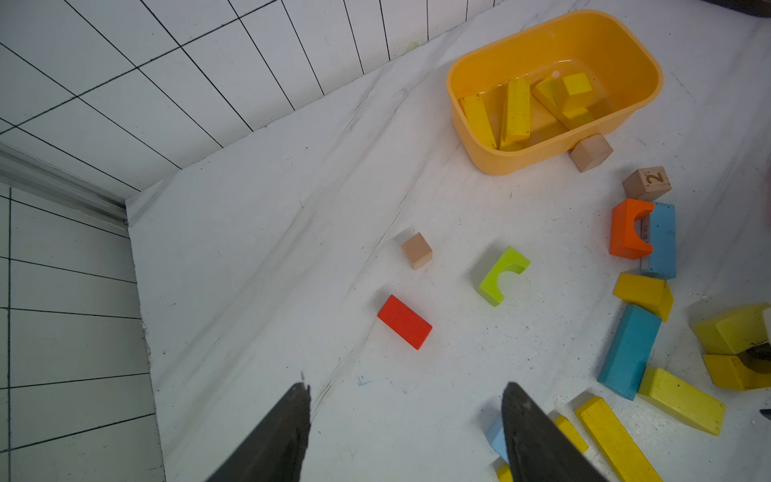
Q1. If the gripper stays where it is, which is farther from its fingertips, the small yellow wooden block at (673,395) or the red block at (397,315)?
[1] the red block
[2] the small yellow wooden block
A1. [2]

Q2. Gripper to the right of the light-blue cube at (627,357)?
[1] Yes
[2] No
A2. [2]

Q3. Quick check: if the gripper pushes 0.06 metres straight ahead, do the fingertips go beyond the light-blue cube at (627,357)?
[1] No
[2] Yes
A3. [1]

